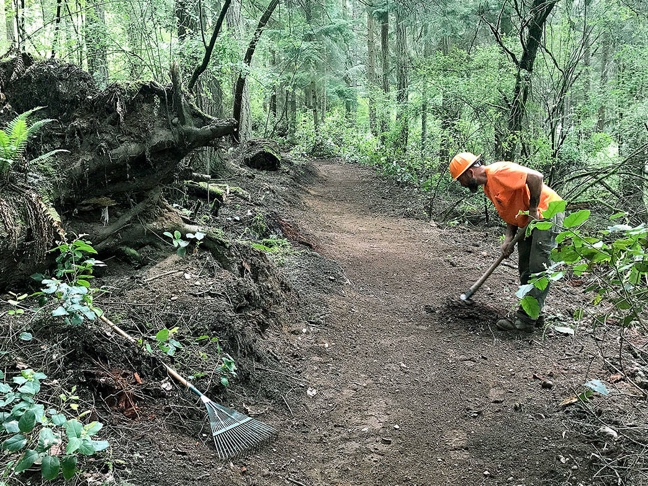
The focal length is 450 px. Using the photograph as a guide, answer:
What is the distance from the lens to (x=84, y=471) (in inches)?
103

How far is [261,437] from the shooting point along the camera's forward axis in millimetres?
3637

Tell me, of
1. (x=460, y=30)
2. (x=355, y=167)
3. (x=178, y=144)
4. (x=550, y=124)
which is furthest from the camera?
(x=355, y=167)

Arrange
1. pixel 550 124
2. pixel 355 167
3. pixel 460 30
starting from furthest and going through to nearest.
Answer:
pixel 355 167 > pixel 460 30 > pixel 550 124

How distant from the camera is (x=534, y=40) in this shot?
9528mm

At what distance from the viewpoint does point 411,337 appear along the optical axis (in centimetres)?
548

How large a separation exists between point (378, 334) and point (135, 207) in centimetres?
323

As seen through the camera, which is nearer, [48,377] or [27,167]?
[48,377]

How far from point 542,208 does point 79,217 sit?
16.2 ft

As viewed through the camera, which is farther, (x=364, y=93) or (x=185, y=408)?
(x=364, y=93)

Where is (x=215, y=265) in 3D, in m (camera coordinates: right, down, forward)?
(-1.26, 0.27, 5.20)

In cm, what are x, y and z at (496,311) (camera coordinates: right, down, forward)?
(219, 88, 574)

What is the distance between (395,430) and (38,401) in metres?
2.77

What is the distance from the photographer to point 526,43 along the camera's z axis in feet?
32.3

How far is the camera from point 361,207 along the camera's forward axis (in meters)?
13.2

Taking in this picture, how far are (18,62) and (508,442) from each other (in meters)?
5.53

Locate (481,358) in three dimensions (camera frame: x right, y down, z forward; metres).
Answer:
(1.70, 1.25, 4.83)

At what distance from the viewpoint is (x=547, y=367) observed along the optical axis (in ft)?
14.7

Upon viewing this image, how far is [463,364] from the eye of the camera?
479 cm

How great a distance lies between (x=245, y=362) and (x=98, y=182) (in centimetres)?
235

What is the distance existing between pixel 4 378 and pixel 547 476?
350 cm

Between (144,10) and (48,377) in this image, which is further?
(144,10)

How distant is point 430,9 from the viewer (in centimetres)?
1253
